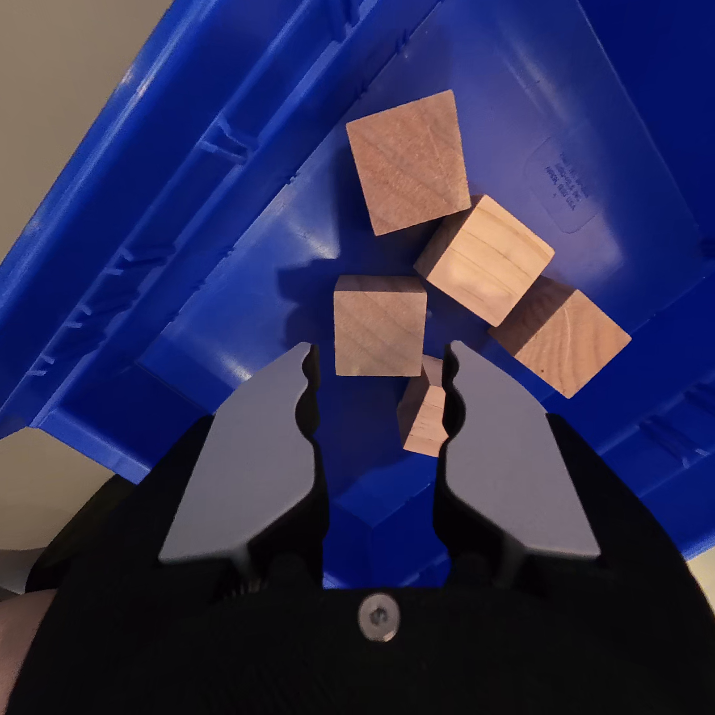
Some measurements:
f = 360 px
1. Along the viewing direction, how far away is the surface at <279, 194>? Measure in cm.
17.2 cm
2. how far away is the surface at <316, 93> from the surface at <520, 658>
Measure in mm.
150 mm
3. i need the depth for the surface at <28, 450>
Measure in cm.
23.3 cm
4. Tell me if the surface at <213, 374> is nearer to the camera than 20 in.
Yes
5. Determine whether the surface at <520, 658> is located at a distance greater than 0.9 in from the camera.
Yes
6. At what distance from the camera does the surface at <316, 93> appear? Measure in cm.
12.1 cm
